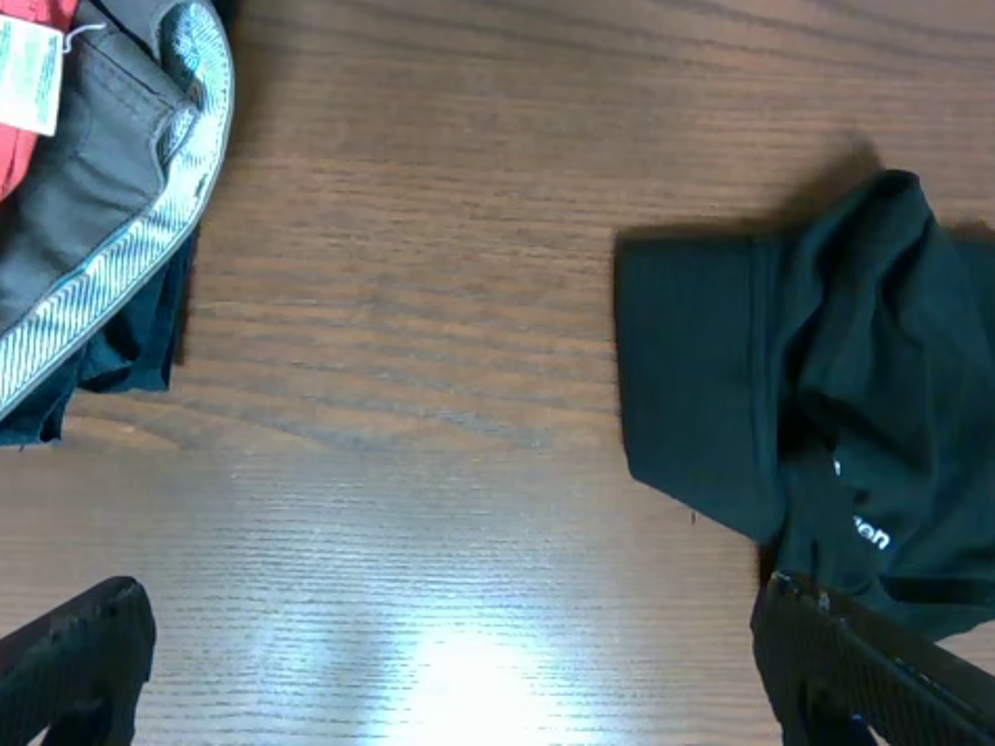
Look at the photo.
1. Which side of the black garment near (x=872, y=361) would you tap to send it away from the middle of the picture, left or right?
Left.
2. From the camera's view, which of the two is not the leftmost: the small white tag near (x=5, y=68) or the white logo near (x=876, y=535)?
The white logo.
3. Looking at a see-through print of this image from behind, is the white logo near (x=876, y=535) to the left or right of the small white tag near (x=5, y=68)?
Left.
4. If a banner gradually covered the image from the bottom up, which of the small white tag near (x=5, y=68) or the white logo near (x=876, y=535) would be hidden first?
The white logo.
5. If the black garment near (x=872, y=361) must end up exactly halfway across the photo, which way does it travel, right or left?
Left.
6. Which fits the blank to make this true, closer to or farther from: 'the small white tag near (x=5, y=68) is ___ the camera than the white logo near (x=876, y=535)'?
Closer to.
